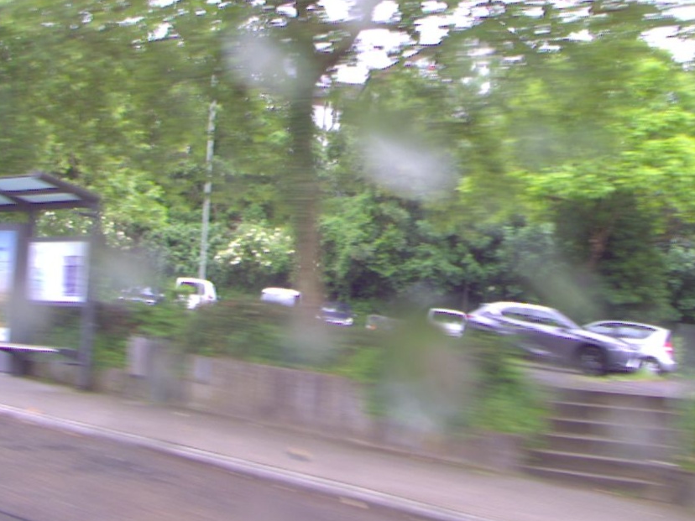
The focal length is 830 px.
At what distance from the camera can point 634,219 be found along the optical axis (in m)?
25.7

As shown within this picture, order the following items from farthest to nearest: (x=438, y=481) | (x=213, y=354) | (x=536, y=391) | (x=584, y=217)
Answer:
(x=584, y=217), (x=213, y=354), (x=536, y=391), (x=438, y=481)

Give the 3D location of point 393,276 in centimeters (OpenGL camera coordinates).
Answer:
(217, -78, -3949)

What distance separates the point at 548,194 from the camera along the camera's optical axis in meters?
23.2

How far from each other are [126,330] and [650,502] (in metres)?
8.39

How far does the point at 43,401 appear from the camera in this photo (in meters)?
11.0

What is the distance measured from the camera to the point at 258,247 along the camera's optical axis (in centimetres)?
3994

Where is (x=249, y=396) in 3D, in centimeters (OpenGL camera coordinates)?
(-130, -175, -1097)

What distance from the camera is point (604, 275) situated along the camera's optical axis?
1031 inches

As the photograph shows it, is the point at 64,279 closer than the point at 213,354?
No

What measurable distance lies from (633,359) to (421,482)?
1267cm

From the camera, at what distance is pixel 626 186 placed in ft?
74.7

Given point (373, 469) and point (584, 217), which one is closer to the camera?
point (373, 469)

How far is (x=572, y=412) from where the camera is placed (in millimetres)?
9835

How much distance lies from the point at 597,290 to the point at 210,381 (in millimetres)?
17186

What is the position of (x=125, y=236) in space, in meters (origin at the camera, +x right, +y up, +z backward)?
(-11.53, 1.18, -43.30)

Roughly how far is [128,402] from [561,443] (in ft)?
19.6

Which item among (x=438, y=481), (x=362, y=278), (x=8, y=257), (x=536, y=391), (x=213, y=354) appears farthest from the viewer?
(x=362, y=278)

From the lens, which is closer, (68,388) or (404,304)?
(68,388)

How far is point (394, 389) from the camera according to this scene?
9.92m

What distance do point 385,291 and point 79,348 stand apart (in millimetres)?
27766

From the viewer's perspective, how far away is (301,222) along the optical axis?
1119 centimetres

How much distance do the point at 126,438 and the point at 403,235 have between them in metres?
31.2
